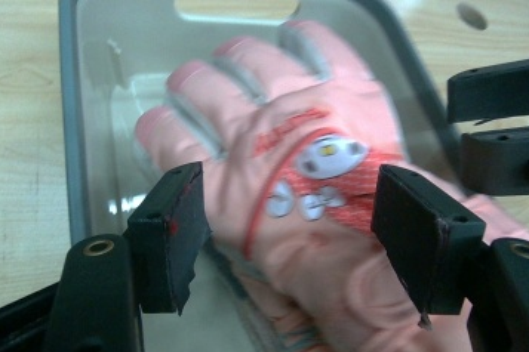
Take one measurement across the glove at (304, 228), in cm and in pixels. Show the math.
Actual span: about 8.3 cm
Opposite edges: (245, 286), (401, 136)
Span in pixels = sqrt((401 - 245)^2 + (286 - 136)^2) = 216 px
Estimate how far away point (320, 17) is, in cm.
23.1
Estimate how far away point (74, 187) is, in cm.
10.9
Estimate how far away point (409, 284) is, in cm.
7.5
